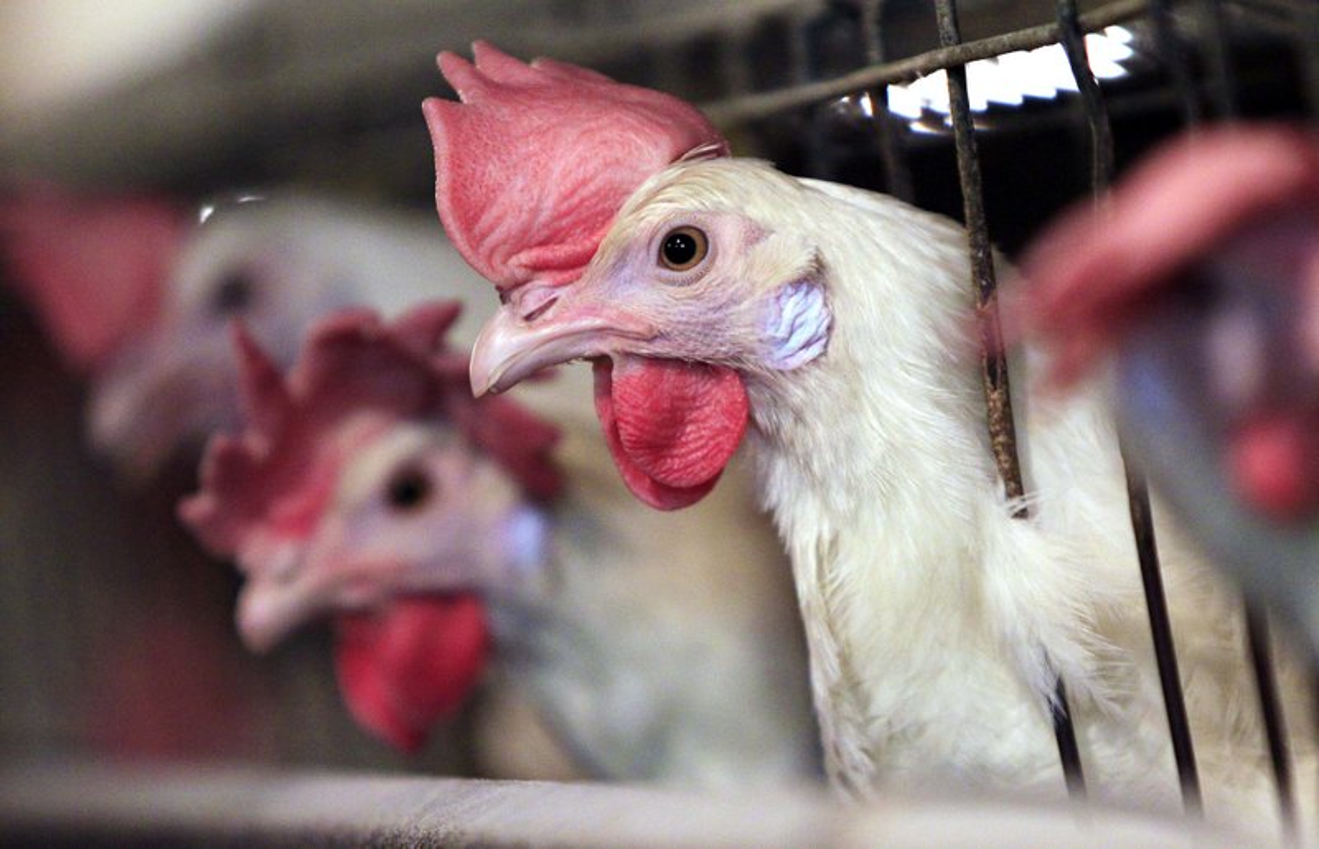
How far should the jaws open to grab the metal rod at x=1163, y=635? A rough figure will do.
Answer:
4 mm.
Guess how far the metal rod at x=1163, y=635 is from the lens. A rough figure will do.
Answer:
379 mm.
